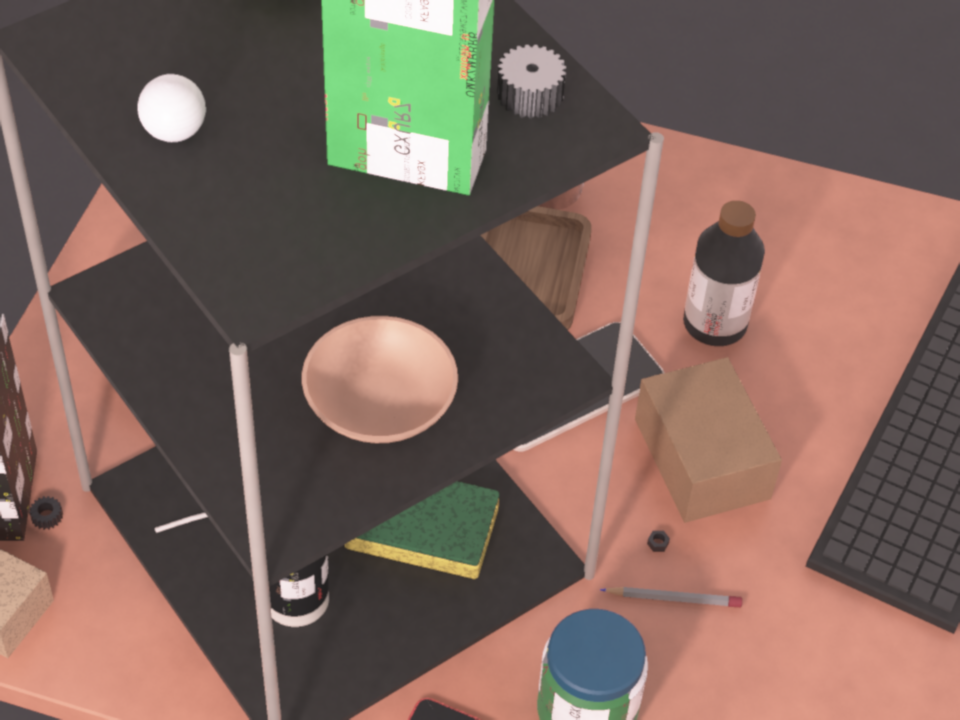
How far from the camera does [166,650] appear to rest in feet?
5.039

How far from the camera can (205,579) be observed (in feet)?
5.145

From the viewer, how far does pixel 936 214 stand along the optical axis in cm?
185.4

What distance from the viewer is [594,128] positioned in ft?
3.922

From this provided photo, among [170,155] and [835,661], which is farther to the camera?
[835,661]

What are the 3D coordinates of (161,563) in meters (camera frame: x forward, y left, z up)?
(1.576, 0.258, -0.165)

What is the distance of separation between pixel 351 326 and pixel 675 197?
0.566m

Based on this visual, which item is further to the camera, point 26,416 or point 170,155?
point 26,416

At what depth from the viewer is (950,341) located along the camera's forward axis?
173.9cm

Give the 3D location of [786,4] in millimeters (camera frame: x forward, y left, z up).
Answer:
(3388, -534, 619)

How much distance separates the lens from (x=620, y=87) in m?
3.246

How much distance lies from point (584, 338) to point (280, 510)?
0.494 m

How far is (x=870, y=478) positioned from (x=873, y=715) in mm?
215

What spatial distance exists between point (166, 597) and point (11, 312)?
4.730 ft

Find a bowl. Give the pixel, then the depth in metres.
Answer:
(379,379), 1.380 metres

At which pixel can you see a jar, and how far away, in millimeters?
[592, 668], 1433 millimeters

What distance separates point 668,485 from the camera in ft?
5.393

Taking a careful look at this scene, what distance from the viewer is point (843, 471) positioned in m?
1.666

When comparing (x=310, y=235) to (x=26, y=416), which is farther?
(x=26, y=416)
